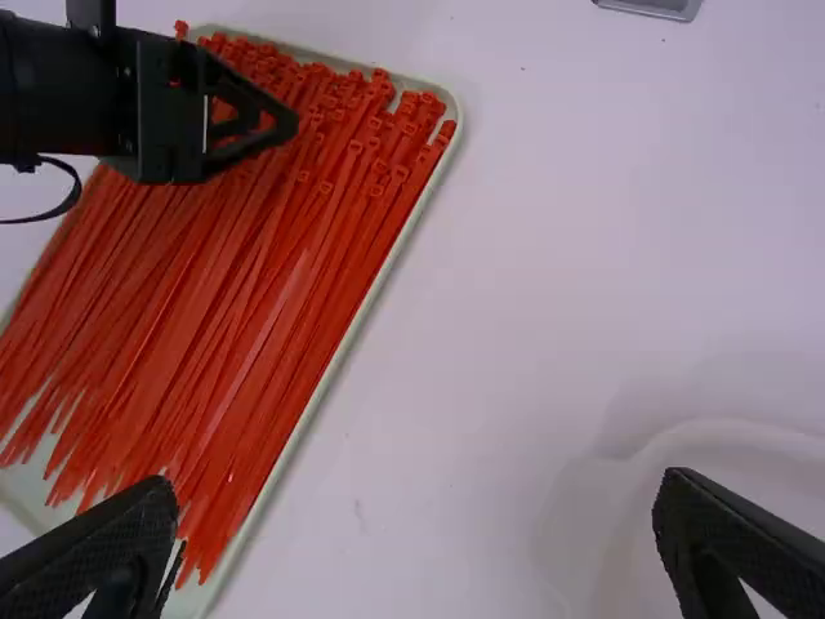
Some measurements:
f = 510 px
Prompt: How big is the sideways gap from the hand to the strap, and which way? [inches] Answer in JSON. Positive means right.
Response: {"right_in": -10.6}

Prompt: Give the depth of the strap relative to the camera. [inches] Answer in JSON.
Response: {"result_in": 15.3}

